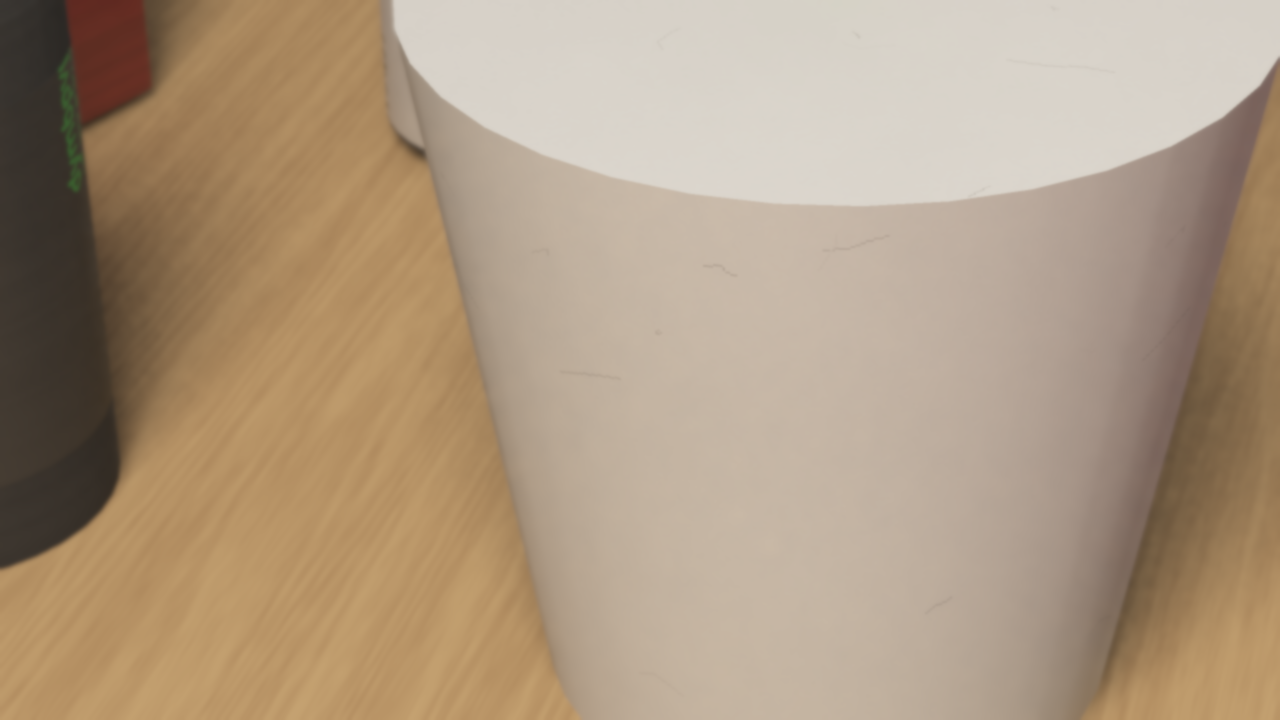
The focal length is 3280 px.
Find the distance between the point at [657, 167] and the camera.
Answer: approx. 0.40m
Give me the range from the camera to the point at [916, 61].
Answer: approx. 0.42m
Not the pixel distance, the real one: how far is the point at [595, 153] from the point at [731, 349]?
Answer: approx. 0.03m
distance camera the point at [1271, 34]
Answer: approx. 0.42m
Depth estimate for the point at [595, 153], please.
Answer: approx. 0.40m
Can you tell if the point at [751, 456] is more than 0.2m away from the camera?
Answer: yes
